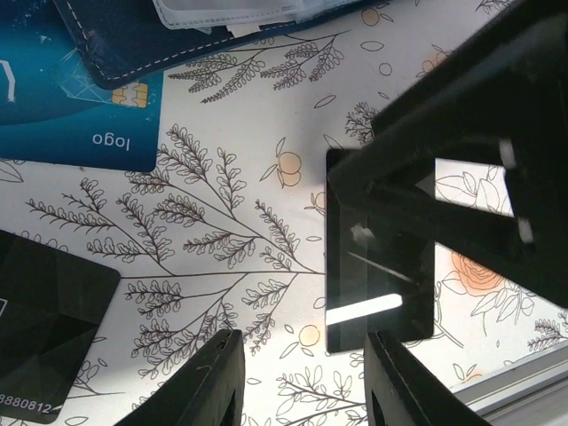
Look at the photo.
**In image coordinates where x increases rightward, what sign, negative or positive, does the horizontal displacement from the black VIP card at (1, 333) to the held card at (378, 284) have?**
positive

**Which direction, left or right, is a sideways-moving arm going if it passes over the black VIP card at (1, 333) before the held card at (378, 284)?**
right

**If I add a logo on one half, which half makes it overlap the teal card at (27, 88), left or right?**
left

